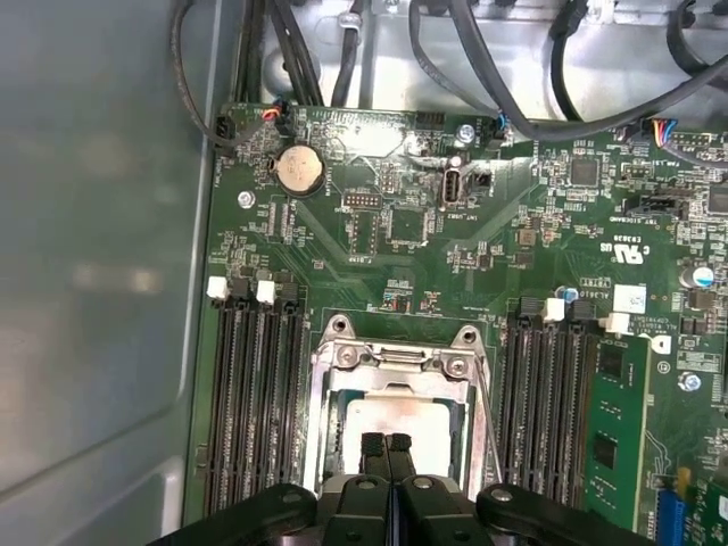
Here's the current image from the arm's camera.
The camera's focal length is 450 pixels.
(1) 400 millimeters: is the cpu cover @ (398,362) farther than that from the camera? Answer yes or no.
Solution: no
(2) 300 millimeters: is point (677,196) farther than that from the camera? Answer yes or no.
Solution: no
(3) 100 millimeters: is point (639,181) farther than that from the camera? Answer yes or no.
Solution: yes
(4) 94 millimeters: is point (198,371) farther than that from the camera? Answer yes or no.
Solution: yes
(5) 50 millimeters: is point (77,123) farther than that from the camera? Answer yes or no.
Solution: yes
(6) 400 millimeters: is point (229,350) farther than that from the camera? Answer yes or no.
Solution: no
